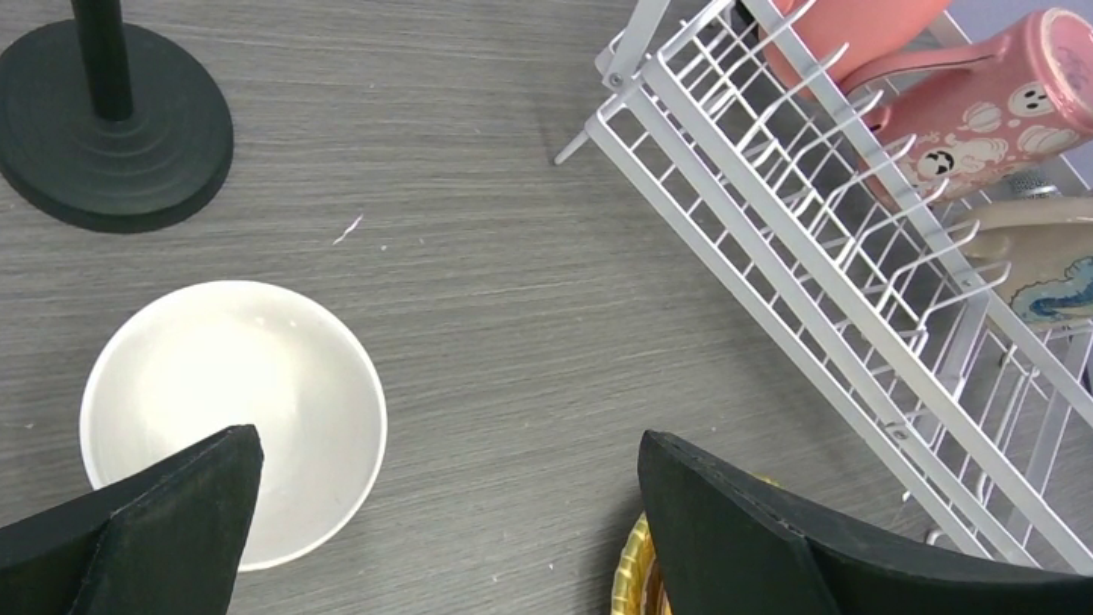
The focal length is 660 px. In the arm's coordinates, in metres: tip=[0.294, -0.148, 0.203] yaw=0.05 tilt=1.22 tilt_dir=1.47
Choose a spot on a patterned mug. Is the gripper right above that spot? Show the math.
Patterned mug: at (1004, 106)
Where the gripper would land: (326, 505)
Error right in the picture ≈ 0.372 m
Error up in the picture ≈ 0.239 m
Picture right, in the arm's axes = (cos(yaw), sin(yaw)) = (cos(0.05), sin(0.05)) = (0.999, 0.050)
Picture up, in the arm's axes = (-sin(yaw), cos(yaw)) = (-0.050, 0.999)
Move = error right * picture right + error up * picture up = 0.372 * (0.999, 0.050) + 0.239 * (-0.050, 0.999) = (0.360, 0.257) m
New position = tip + move = (0.294, -0.148) + (0.360, 0.257) = (0.654, 0.109) m
Distance to move = sqrt(0.360^2 + 0.257^2) = 0.442 m
Lined up (within 0.02 m)? 0.442 >= 0.02, so no
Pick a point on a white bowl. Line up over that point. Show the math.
White bowl: at (233, 355)
Where the gripper would land: (326, 505)
Error right in the picture ≈ -0.042 m
Error up in the picture ≈ 0.068 m
Picture right, in the arm's axes = (cos(yaw), sin(yaw)) = (cos(0.05), sin(0.05)) = (0.999, 0.050)
Picture up, in the arm's axes = (-sin(yaw), cos(yaw)) = (-0.050, 0.999)
Move = error right * picture right + error up * picture up = -0.042 * (0.999, 0.050) + 0.068 * (-0.050, 0.999) = (-0.045, 0.066) m
New position = tip + move = (0.294, -0.148) + (-0.045, 0.066) = (0.249, -0.082) m
Distance to move = sqrt((-0.045)^2 + 0.066^2) = 0.080 m
Lined up before moving (within 0.02 m)? 0.080 >= 0.02, so no
